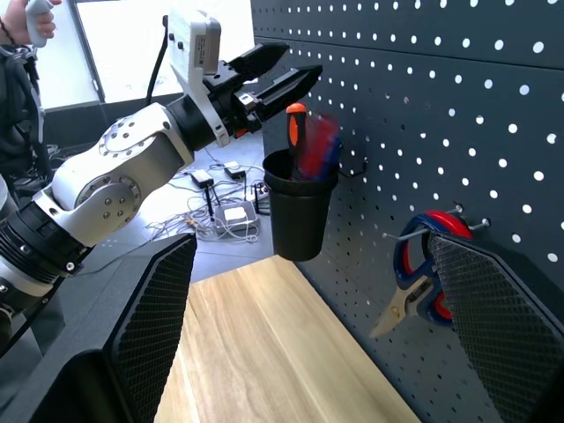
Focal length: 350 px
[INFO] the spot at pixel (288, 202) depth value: 0.359 m
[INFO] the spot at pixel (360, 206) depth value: 0.397 m
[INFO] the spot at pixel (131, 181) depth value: 0.282 m
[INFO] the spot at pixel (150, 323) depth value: 0.070 m
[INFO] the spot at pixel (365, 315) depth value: 0.471 m
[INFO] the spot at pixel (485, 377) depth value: 0.081 m
